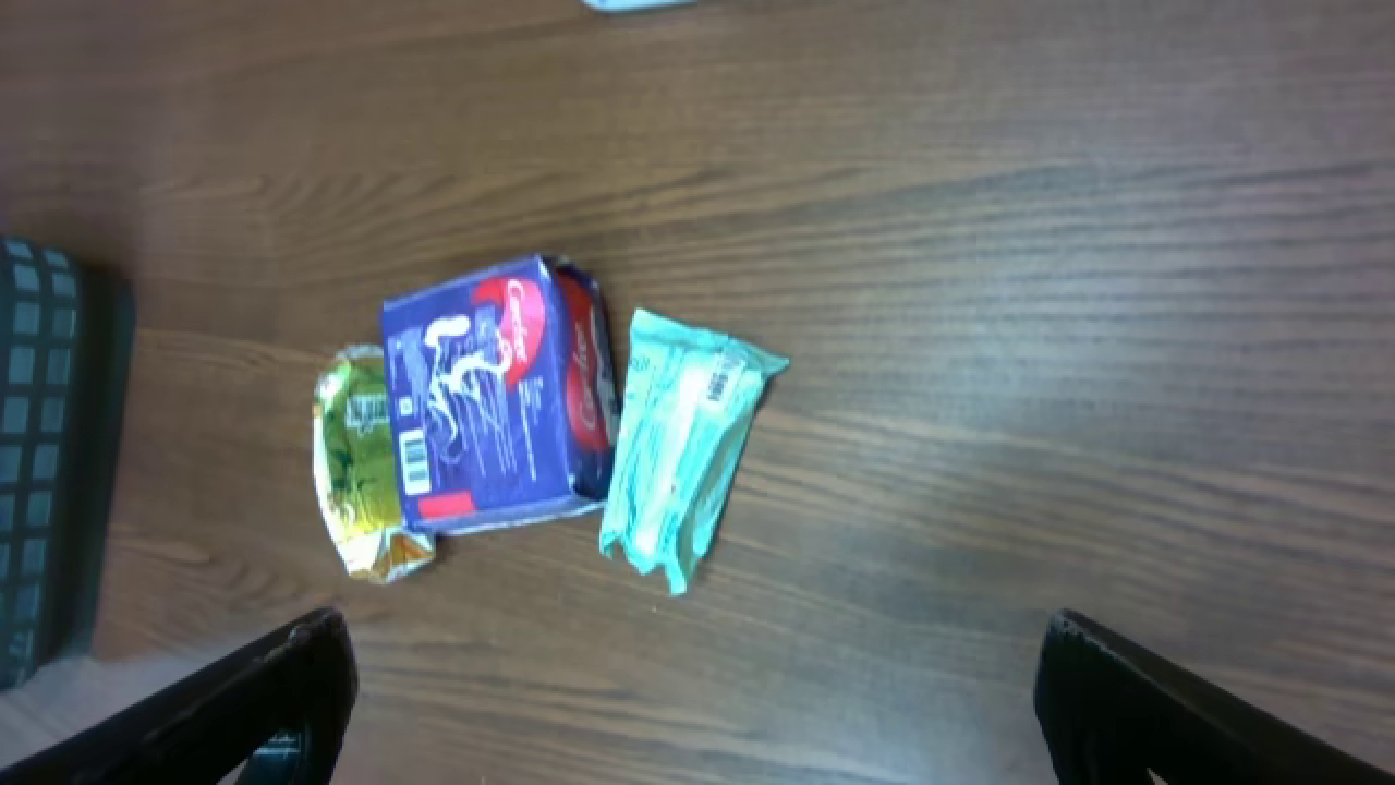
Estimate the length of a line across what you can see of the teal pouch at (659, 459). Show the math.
Real span ≈ 11.7 cm
Endpoints: (623, 545), (715, 331)
Span in the image = sqrt((715 - 623)^2 + (545 - 331)^2) = 233 px
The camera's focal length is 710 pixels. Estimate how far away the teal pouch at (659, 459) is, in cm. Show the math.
Depth = focal length * real span / span in the image = 710 * 11.7 / 233 = 35.7 cm
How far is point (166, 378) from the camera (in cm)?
56.0
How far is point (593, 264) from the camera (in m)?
0.403
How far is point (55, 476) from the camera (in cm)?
54.3
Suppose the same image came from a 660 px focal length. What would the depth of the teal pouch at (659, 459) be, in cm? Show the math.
Depth = focal length * real span / span in the image = 660 * 11.7 / 233 = 33.1 cm
